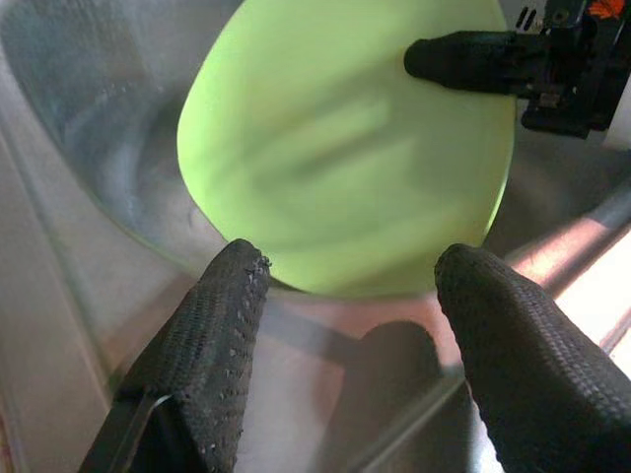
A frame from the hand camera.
(1) How far into the scene is the spot at 294,89, counting from the camera, in meters?
Solution: 0.263 m.
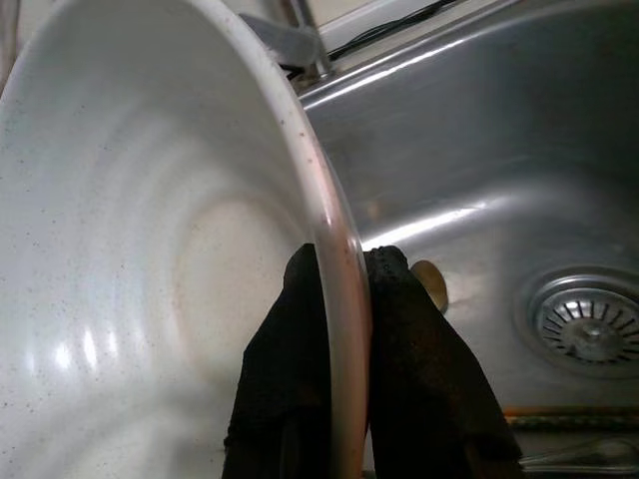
(2) How far into the scene is the spot at 408,278, counting from the camera, in meters?
Solution: 0.075 m.
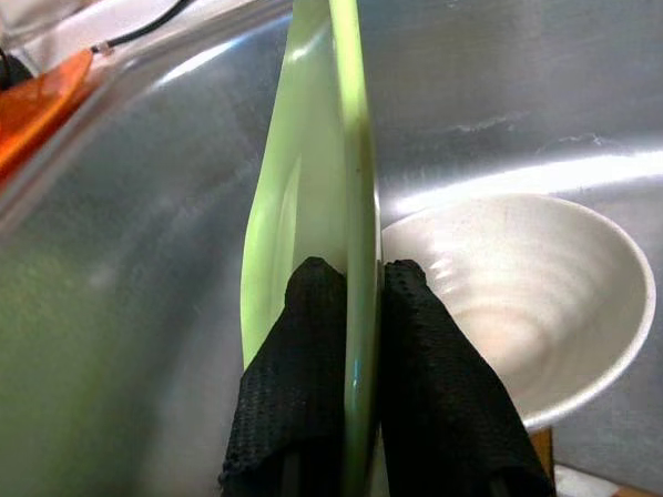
(3) How far into the scene is the spot at 486,394, counting from the camera, in meters?
Solution: 0.060 m.
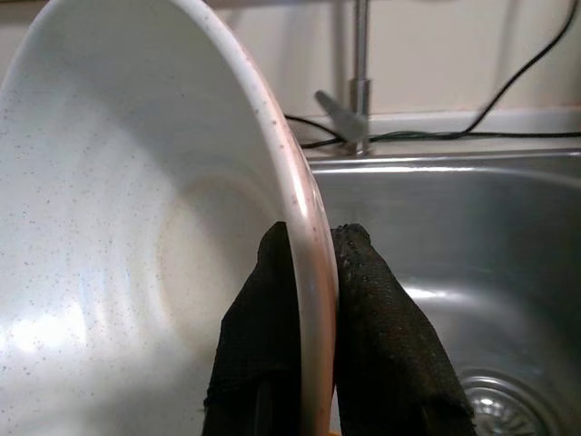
(4) How far into the scene is the spot at 382,319, counting from the camera, in meters?
Solution: 0.061 m.
